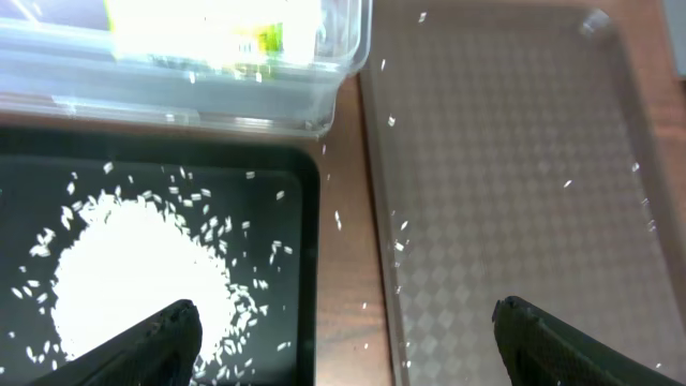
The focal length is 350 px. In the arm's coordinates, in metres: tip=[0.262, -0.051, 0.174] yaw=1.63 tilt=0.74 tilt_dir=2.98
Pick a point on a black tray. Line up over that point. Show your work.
Black tray: at (44, 154)
Going straight down, the gripper lands at: (296, 297)
Gap right in the image ≈ -0.191 m
Gap up in the image ≈ 0.098 m
Image right, in the arm's axes = (cos(yaw), sin(yaw)) = (cos(1.63), sin(1.63)) = (-0.059, 0.998)
Image up, in the arm's axes = (-sin(yaw), cos(yaw)) = (-0.998, -0.059)
Move = gap right * image right + gap up * image up = -0.191 * (-0.059, 0.998) + 0.098 * (-0.998, -0.059) = (-0.087, -0.196) m
Goal = tip + move = (0.262, -0.051) + (-0.087, -0.196) = (0.175, -0.247) m
Length of the move = sqrt((-0.087)^2 + (-0.196)^2) = 0.214 m
Lined up before the move (within 0.02 m)? 0.214 >= 0.02, so no
